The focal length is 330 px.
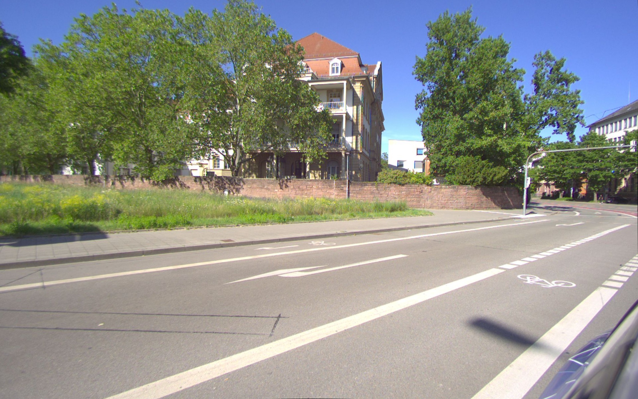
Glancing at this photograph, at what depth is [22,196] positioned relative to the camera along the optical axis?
12.0m

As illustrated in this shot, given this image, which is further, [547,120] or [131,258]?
[547,120]

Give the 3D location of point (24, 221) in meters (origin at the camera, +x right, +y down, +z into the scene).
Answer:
(-8.71, 0.76, 9.91)

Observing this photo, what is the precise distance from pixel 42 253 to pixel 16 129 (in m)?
41.9

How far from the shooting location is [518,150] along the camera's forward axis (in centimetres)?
3361

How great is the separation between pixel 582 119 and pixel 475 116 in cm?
863

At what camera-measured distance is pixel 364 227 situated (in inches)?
547

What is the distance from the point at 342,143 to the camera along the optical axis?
42708mm

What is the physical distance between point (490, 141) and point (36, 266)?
32504 millimetres

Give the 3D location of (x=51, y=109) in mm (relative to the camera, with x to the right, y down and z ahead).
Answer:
(-24170, -7596, 30259)

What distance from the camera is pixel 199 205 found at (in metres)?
14.6

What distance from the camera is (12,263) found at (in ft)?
21.3

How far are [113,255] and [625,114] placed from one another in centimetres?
10203

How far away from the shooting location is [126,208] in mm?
11966

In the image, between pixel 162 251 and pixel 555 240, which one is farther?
pixel 555 240

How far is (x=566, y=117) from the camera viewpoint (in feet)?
102

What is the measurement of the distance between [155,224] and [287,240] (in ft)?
14.6

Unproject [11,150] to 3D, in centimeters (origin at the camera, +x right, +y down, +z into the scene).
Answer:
(-3931, -559, 4273)

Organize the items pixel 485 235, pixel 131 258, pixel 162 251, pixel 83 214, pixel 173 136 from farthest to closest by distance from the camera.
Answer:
pixel 173 136
pixel 485 235
pixel 83 214
pixel 162 251
pixel 131 258

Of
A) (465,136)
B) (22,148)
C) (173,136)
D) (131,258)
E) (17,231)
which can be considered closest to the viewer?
(131,258)

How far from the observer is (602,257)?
8.30 m

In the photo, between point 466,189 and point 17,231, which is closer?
point 17,231

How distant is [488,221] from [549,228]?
4.21 meters
